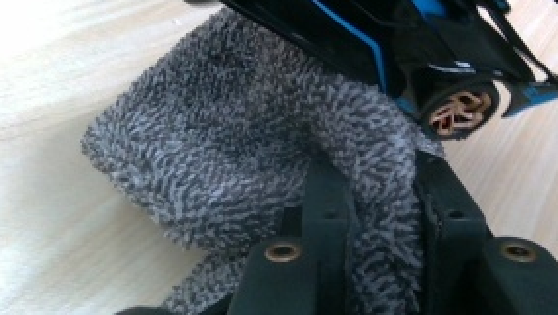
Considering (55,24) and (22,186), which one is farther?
(55,24)

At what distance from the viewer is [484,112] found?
89mm

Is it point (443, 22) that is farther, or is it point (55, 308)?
point (55, 308)

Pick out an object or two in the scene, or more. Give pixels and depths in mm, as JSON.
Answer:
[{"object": "worktop", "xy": [6, 218], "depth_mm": 123}, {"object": "blue toy car", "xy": [427, 42], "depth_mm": 83}, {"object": "grey cloth", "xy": [241, 130], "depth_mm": 102}]

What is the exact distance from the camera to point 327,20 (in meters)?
0.079

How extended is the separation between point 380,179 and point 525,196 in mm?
153

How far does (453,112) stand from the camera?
0.088m

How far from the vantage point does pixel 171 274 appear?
127 mm

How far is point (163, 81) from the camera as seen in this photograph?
11.7 cm

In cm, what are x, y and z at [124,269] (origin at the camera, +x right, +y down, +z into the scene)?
(-4.3, 3.1, 12.5)

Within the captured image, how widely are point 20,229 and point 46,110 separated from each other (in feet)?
0.132

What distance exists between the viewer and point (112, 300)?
0.392 feet

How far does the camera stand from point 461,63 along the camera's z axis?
0.277ft

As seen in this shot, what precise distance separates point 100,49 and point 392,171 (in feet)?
0.417

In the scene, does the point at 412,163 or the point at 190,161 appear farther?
the point at 190,161

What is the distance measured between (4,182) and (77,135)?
0.93 inches

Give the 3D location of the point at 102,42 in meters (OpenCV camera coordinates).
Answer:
(-0.064, -0.042, 0.165)

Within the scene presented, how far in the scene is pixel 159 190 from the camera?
0.338 feet
